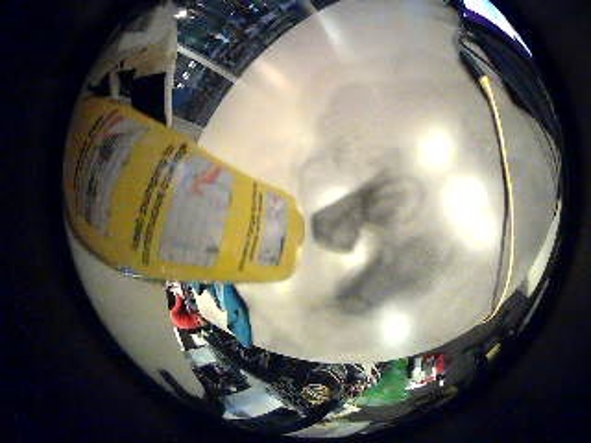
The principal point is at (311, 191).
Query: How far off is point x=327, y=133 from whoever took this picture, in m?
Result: About 0.19 m.
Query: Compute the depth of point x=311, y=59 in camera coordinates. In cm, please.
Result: About 26 cm.
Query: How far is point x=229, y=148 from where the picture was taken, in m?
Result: About 0.37 m.
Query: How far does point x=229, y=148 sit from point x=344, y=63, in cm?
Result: About 37 cm.
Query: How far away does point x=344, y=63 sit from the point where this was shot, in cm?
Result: About 21 cm.
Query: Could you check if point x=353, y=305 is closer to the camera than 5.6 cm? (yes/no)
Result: No.
